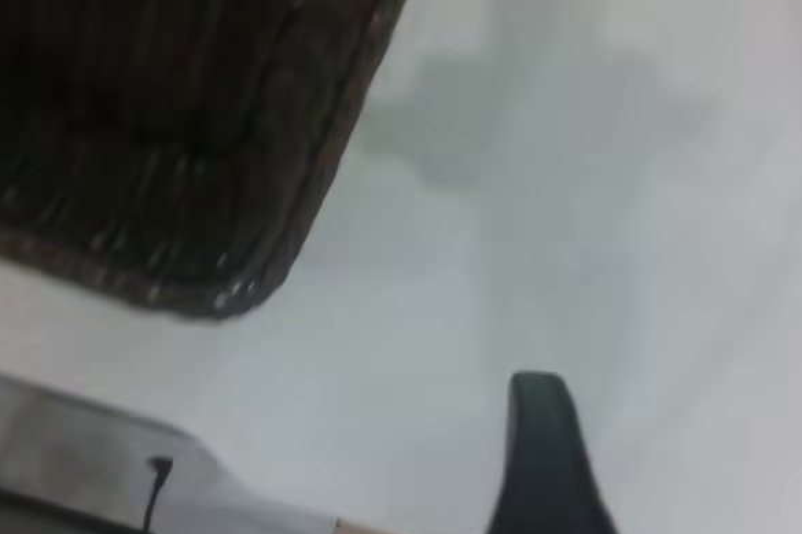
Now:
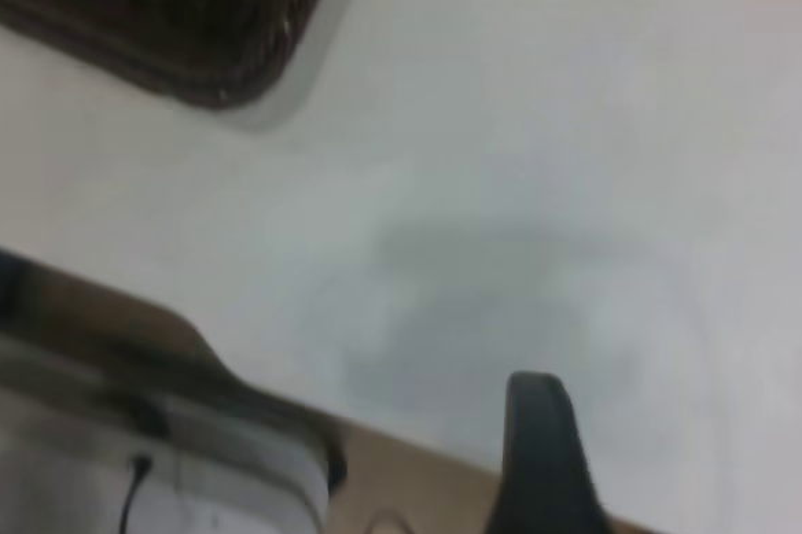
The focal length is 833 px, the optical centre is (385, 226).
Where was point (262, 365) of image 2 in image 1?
[272, 483]
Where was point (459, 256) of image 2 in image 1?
[487, 375]
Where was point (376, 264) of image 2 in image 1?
[394, 383]
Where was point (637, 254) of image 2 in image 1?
[692, 373]
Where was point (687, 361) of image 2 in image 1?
[735, 480]
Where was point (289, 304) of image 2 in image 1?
[297, 424]
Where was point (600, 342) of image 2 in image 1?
[641, 461]
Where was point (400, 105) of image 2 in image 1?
[422, 212]
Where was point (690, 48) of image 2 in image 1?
[781, 144]
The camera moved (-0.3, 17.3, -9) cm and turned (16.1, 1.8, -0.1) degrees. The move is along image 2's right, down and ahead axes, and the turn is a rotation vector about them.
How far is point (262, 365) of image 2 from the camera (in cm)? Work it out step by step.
In image 1: (272, 483)
Lens distortion: small
With the camera's turn undone = (272, 483) rotated by (-16.1, -1.8, 0.1) degrees = (226, 774)
Parallax in y = 774 - 365 = 409 px
Pixels from centre = 774 - 226 = 548 px
Depth = (focal length * move down - pixels from centre * move ahead) / parallax = (833 * 17.3 - 548 * (-9)) / 409 = (14410.9 - (-4932)) / 409 = 19342.9 / 409 = 47.3 cm
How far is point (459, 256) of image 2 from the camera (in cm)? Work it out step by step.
In image 1: (487, 375)
Lens distortion: small
With the camera's turn undone = (487, 375) rotated by (-16.1, -1.8, 0.1) degrees = (468, 636)
Parallax in y = 636 - 256 = 380 px
Pixels from centre = 636 - 226 = 410 px
Depth = (focal length * move down - pixels from centre * move ahead) / parallax = (833 * 17.3 - 410 * (-9)) / 380 = (14410.9 - (-3690)) / 380 = 18100.9 / 380 = 47.6 cm
